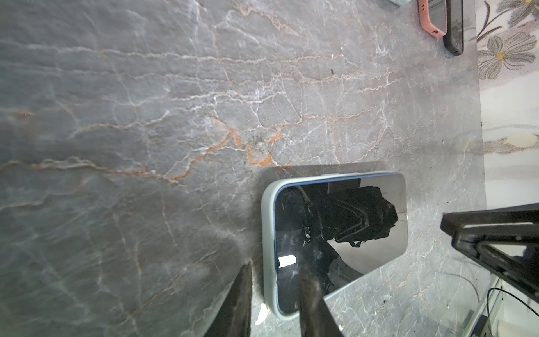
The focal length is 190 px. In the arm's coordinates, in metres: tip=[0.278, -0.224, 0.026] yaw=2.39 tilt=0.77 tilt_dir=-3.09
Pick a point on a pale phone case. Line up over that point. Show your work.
Pale phone case: at (268, 233)
Where the gripper would land: (264, 267)
Gap right in the image: about 0.002 m
Gap up in the image: about 0.017 m
Image right, in the arm's axes = (cos(yaw), sin(yaw)) = (cos(2.39), sin(2.39)) = (-0.731, 0.683)
Image up, in the arm's axes = (-sin(yaw), cos(yaw)) = (-0.683, -0.731)
Move = gap right * image right + gap up * image up = 0.002 * (-0.731, 0.683) + 0.017 * (-0.683, -0.731) = (-0.013, -0.011) m
Goal = tip + move = (0.278, -0.224) + (-0.013, -0.011) = (0.265, -0.235) m
Distance to move = sqrt((-0.013)^2 + (-0.011)^2) = 0.017 m
Lined up already (within 0.02 m)? 0.017 < 0.02, so yes
